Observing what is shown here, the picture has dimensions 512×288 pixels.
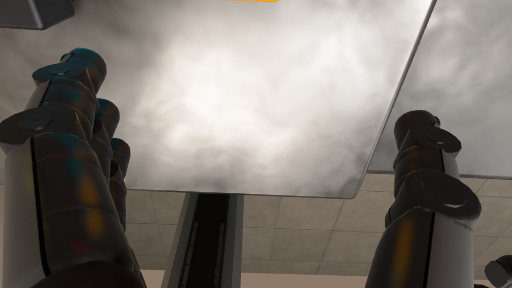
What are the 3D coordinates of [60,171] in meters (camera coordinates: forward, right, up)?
(0.056, -0.039, -0.006)

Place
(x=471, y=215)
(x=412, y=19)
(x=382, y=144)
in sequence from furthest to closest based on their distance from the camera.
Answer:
(x=382, y=144) > (x=412, y=19) > (x=471, y=215)

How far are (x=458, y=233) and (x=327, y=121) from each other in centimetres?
27.9

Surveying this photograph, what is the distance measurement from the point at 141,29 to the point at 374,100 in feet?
0.879

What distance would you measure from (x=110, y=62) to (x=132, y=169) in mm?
156

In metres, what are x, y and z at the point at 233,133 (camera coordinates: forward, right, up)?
(0.358, -0.029, 0.013)

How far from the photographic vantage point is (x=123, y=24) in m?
0.278

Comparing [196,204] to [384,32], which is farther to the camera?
[196,204]

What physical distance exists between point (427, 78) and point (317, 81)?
0.574ft

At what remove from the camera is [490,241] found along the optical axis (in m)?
2.023

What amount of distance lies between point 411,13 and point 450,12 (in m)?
0.098

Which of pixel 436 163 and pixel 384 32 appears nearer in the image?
pixel 436 163

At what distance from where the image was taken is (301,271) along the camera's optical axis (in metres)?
2.265

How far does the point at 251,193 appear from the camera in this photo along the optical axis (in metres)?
0.425

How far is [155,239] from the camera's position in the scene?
1994mm

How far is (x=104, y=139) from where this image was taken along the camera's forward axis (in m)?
0.112

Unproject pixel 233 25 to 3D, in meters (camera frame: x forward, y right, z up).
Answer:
(0.279, -0.022, 0.118)

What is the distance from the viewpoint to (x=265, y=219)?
1863 mm

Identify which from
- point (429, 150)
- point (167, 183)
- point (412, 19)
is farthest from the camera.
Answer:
point (167, 183)

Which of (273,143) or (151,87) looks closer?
(151,87)

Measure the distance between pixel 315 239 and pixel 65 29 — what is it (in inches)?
78.59

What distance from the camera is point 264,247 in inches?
81.06

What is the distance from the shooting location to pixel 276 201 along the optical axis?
1.756m
